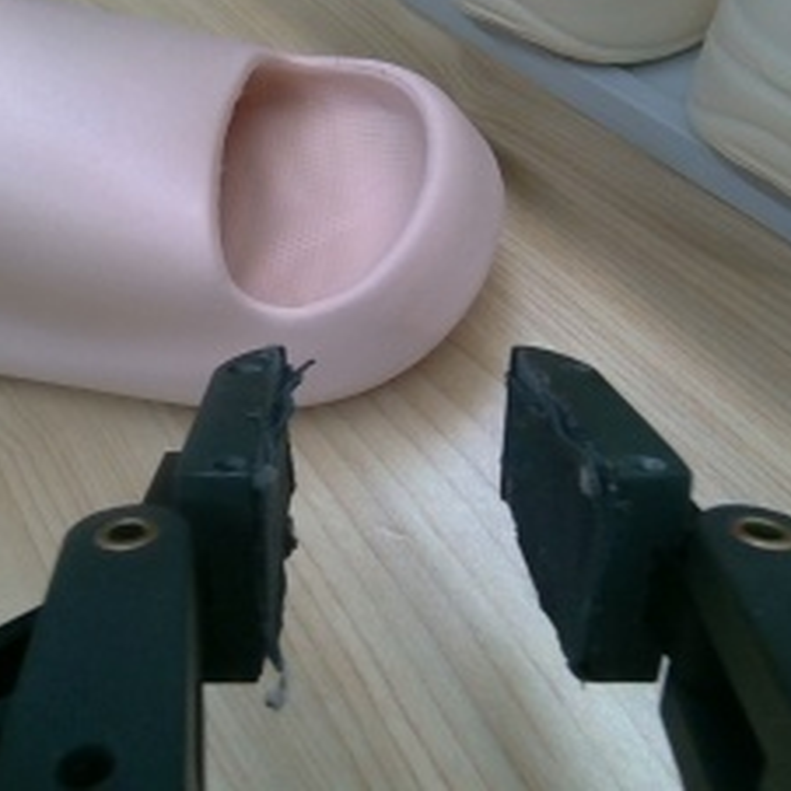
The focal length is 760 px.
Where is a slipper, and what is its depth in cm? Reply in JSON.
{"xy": [131, 197], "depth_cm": 15.8}
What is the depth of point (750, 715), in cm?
5.7
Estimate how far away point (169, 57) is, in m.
0.173
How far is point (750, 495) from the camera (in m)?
0.155
